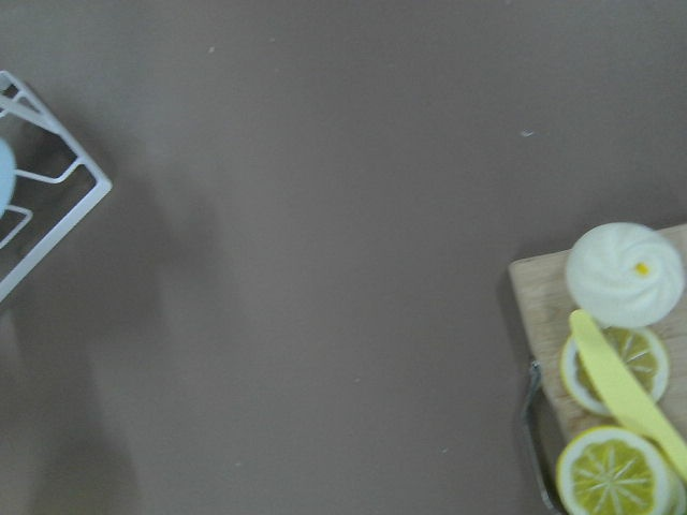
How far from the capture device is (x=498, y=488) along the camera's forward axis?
0.31 metres

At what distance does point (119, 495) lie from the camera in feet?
1.16

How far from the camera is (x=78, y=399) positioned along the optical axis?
371mm

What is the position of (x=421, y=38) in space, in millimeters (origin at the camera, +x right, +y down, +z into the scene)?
(56, -161, 362)

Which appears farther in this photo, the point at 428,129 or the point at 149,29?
the point at 149,29

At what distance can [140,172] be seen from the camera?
1.271 feet

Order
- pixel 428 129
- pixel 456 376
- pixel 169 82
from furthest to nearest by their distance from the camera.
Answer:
pixel 169 82 → pixel 428 129 → pixel 456 376

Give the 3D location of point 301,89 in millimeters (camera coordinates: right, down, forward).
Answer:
(-32, -127, 371)

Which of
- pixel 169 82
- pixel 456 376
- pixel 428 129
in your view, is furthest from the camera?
pixel 169 82

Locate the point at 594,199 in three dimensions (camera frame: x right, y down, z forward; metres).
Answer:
(0.162, -0.040, 0.324)

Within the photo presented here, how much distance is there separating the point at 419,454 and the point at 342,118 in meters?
0.24

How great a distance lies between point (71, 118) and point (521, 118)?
1.140 feet

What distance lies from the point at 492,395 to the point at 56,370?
1.048 ft

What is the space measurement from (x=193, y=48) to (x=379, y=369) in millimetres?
285

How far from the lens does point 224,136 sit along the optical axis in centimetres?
37.7

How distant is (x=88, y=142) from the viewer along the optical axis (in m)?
0.40

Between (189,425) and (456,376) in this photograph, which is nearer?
(456,376)

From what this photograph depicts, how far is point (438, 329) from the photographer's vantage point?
0.33m

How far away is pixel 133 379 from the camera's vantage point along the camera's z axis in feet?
1.20

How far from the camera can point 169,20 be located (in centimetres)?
40.0

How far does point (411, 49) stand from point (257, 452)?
0.30 meters

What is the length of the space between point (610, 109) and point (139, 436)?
15.58 inches
